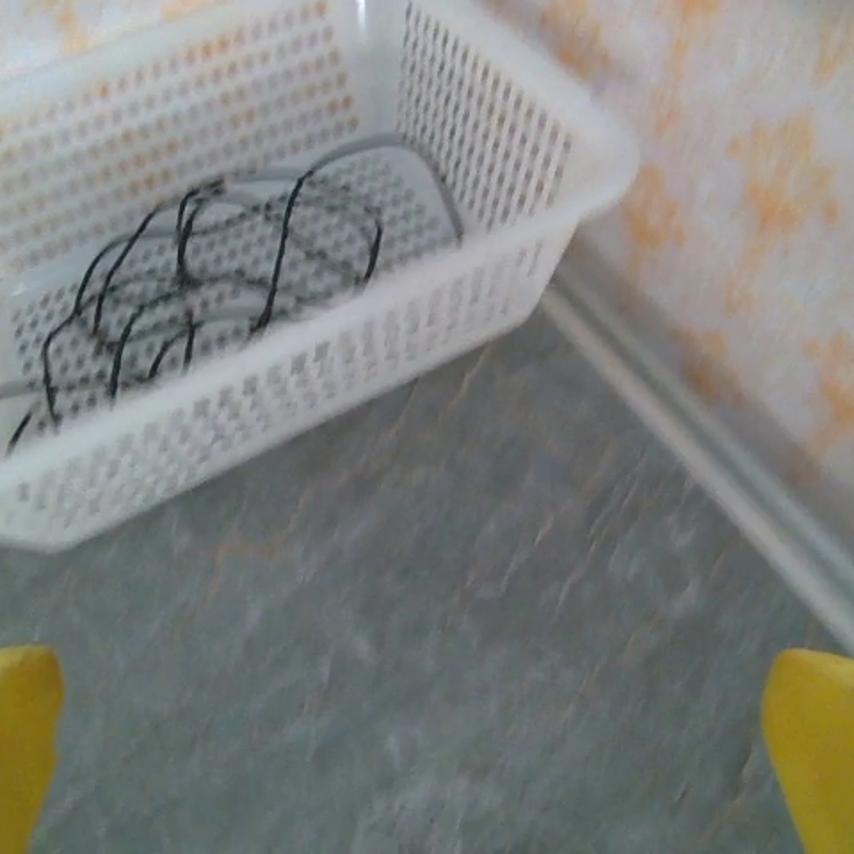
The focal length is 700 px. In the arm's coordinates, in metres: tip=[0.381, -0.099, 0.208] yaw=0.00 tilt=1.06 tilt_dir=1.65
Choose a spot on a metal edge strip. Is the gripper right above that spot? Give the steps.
Metal edge strip: at (725, 483)
Going straight down, the gripper lands at: (488, 814)
Offset right in the picture ≈ 0.114 m
Offset up in the picture ≈ 0.130 m
Picture right, in the arm's axes = (cos(yaw), sin(yaw)) = (cos(0.00), sin(0.00)) = (1.000, 0.000)
Picture up, in the arm's axes = (-sin(yaw), cos(yaw)) = (0.000, 1.000)
Move = offset right · picture right + offset up · picture up = 0.114 · (1.000, 0.000) + 0.130 · (0.000, 1.000) = (0.114, 0.130) m
Goal = tip + move = (0.381, -0.099) + (0.114, 0.130) = (0.495, 0.031) m
Length of the move = √(0.114² + 0.130²) = 0.173 m
Lined up (within 0.02 m)? 0.173 ≥ 0.02, so no
